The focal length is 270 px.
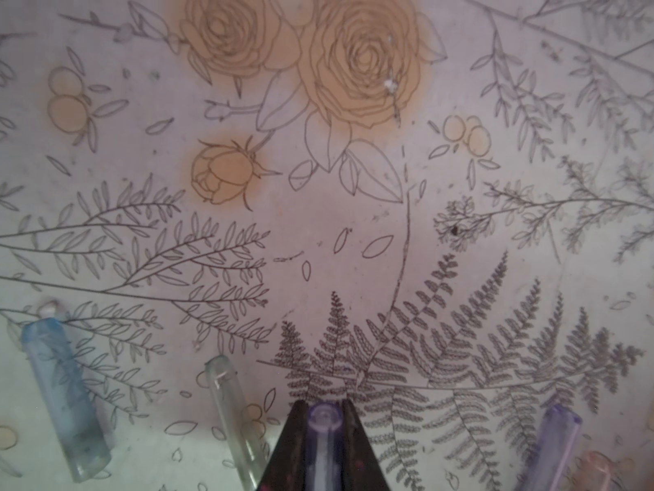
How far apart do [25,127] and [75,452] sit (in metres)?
0.095

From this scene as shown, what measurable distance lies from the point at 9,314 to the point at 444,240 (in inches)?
5.54

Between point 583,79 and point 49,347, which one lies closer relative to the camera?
point 49,347

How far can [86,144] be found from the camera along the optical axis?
0.263 ft

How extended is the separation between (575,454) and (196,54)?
205mm

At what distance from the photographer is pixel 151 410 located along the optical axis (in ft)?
0.295

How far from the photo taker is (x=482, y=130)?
97mm

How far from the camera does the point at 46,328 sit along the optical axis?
79mm

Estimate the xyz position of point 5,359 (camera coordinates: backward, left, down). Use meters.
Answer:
(-0.082, 0.099, 0.033)

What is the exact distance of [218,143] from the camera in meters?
0.085

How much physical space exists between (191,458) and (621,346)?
0.176 metres

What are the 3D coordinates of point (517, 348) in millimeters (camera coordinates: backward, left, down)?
(-108, -76, 39)

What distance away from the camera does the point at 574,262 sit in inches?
4.25

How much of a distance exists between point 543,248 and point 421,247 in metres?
0.050

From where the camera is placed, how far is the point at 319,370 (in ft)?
0.319

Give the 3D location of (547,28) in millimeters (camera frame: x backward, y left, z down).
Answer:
(-97, -76, -70)

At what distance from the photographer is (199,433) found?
9.3cm

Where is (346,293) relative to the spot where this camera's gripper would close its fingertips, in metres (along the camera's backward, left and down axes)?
(-0.002, -0.007, -0.037)

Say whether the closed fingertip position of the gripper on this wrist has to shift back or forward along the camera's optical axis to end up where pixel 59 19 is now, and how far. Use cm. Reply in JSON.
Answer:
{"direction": "back", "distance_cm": 1.7}

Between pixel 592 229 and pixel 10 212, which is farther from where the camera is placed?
pixel 592 229

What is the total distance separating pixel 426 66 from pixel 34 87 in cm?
11.6

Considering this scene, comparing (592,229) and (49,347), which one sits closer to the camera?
(49,347)

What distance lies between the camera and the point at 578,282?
10.9cm

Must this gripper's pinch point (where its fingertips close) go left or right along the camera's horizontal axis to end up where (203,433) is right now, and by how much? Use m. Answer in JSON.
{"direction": "left", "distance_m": 0.043}

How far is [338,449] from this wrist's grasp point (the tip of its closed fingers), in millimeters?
14
